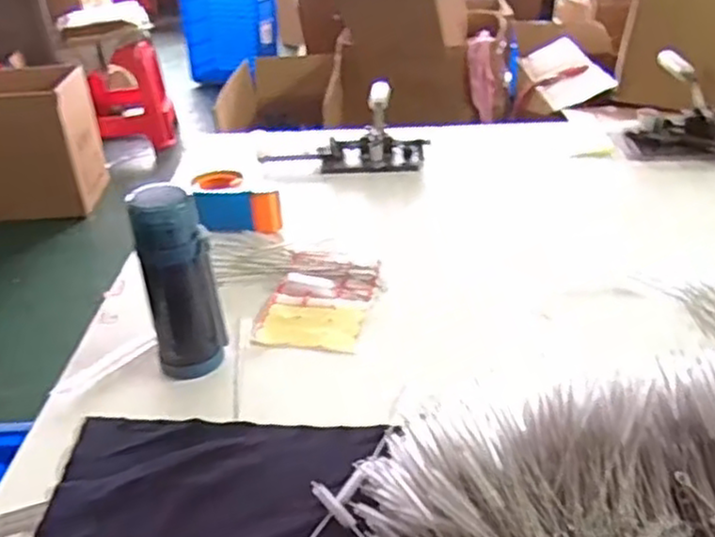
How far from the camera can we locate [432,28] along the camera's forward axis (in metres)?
2.075

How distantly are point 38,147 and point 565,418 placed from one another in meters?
1.799

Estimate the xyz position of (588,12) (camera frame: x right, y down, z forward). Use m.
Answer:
(0.772, -0.854, 2.415)

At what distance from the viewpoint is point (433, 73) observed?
6.889 feet

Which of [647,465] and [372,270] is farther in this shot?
[372,270]

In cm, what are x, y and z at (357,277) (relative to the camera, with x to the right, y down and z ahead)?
(0.1, 1.1, 86.6)

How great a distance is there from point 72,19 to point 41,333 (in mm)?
1018

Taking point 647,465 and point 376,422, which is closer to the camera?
point 647,465

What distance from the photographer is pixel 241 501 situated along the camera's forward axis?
0.606 m

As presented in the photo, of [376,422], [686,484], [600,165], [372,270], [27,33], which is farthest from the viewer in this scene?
[27,33]

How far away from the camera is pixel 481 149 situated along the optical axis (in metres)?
1.148

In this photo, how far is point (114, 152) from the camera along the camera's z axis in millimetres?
2348

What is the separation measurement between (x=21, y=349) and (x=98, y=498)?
4.603 ft

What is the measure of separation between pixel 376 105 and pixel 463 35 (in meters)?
1.174

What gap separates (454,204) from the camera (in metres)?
1.131

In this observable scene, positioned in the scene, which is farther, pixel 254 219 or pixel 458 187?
pixel 458 187

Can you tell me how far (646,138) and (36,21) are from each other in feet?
7.455

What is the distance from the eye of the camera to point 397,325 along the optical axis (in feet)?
2.585

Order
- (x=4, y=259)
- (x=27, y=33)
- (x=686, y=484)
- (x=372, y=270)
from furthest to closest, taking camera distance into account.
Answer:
(x=27, y=33) > (x=4, y=259) > (x=372, y=270) > (x=686, y=484)

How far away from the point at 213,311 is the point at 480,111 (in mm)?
1593

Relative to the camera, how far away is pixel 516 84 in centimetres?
235.0

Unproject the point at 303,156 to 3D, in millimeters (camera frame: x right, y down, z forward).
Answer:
(-85, -175, 1132)

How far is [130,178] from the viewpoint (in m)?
2.339
